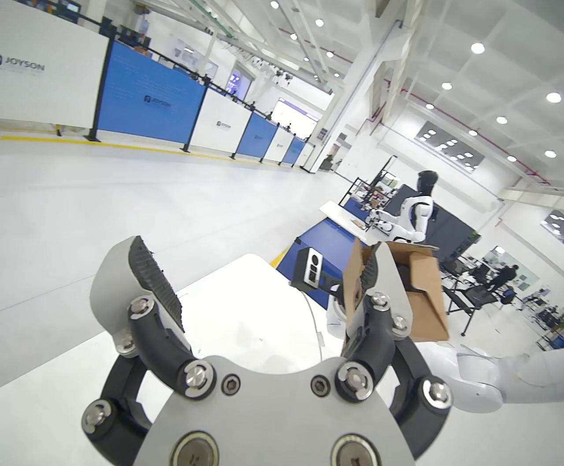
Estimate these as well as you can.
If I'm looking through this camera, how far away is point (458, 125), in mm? 5665 millimeters
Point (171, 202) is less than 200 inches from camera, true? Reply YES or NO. YES
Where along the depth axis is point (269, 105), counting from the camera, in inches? 251.5 inches
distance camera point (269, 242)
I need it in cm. 246.9 centimeters
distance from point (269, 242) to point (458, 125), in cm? 704.9 centimeters
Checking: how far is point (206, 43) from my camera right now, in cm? 502.5 centimeters
